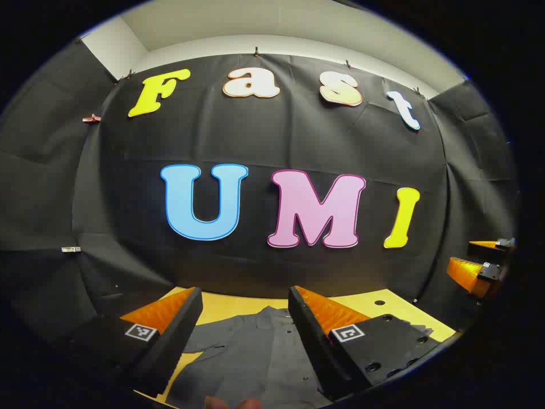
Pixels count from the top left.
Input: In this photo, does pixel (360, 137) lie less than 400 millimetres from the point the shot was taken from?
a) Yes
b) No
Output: b
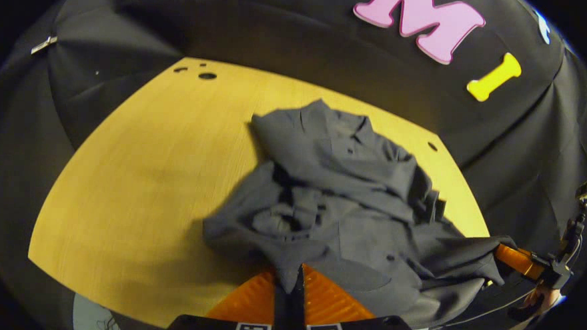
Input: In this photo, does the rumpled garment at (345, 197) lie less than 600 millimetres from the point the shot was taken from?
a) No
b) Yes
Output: b
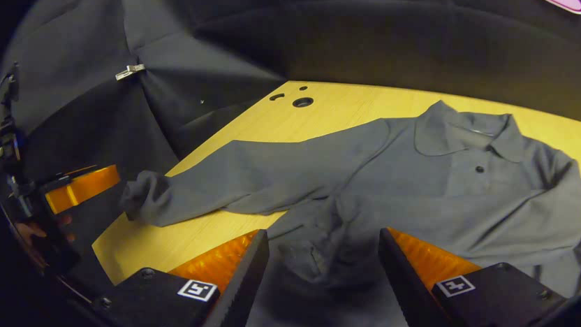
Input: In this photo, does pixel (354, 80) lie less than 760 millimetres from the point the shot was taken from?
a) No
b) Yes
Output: b
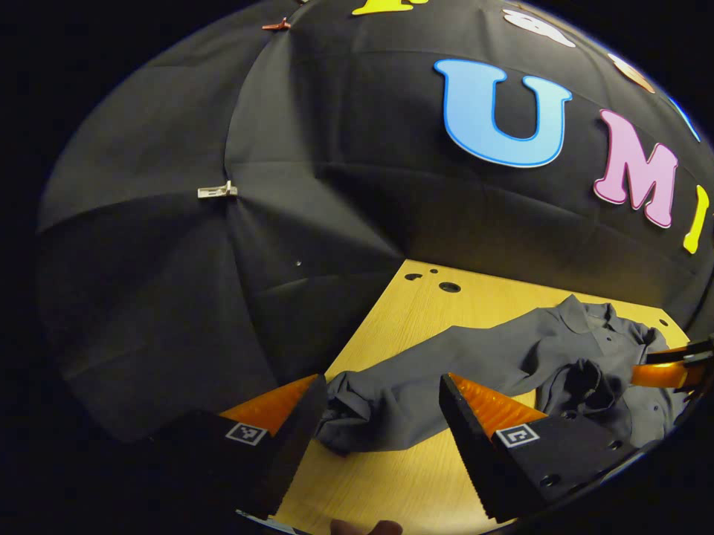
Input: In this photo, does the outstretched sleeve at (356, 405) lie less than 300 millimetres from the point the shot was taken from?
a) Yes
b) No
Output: a
